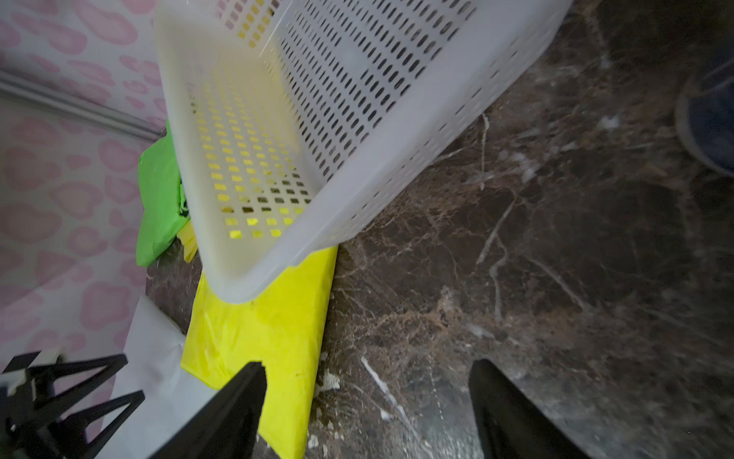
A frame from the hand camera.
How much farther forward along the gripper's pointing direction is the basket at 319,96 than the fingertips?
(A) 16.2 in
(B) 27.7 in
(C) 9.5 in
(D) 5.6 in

C

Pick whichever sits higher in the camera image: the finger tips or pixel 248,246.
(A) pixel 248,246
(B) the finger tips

A

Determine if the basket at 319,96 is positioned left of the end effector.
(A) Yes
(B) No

A

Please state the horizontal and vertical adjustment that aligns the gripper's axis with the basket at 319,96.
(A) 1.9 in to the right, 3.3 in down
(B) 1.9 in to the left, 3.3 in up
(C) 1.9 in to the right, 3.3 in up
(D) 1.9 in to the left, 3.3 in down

B

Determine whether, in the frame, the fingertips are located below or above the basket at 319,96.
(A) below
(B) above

A

